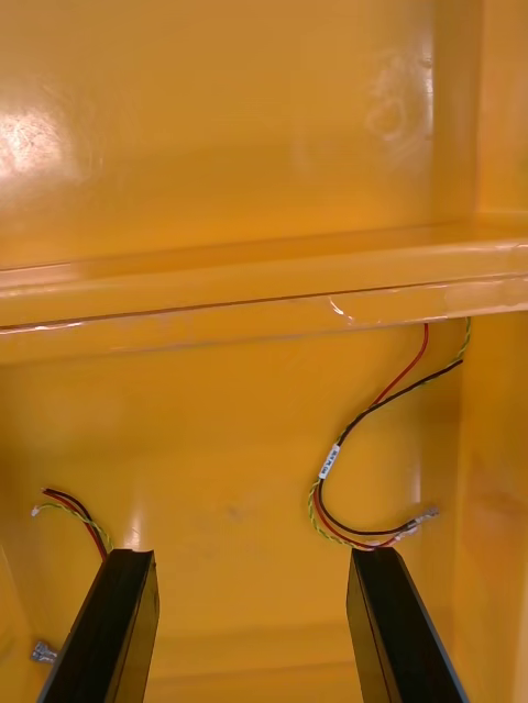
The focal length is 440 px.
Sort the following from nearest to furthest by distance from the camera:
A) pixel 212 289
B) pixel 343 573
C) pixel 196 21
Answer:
pixel 212 289, pixel 196 21, pixel 343 573

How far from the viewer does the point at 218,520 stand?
281mm

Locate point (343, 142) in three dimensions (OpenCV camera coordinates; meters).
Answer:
(0.045, -0.106, 0.218)

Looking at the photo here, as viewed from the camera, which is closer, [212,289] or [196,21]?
[212,289]

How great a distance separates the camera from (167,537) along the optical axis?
11.17 inches

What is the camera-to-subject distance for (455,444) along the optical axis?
0.270 m

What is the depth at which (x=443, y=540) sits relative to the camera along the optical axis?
29.1 centimetres

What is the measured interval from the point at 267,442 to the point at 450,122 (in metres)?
0.200

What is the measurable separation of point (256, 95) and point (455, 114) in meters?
0.100

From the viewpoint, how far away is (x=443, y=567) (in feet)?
0.975

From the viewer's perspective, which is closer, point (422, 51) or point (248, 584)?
point (422, 51)

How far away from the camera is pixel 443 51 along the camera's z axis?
207mm

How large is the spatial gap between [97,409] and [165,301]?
0.114m

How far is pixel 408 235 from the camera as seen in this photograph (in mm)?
205

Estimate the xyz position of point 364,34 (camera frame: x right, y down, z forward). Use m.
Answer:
(0.052, -0.151, 0.204)

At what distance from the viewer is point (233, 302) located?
17.5cm

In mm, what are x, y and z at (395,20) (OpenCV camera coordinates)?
(67, -157, 203)

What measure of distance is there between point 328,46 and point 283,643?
0.374m

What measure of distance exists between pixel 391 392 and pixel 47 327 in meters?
0.188

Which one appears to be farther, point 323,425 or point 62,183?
point 323,425

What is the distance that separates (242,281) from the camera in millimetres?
173

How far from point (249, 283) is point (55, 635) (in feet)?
0.984

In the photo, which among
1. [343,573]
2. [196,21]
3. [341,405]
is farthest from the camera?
[343,573]
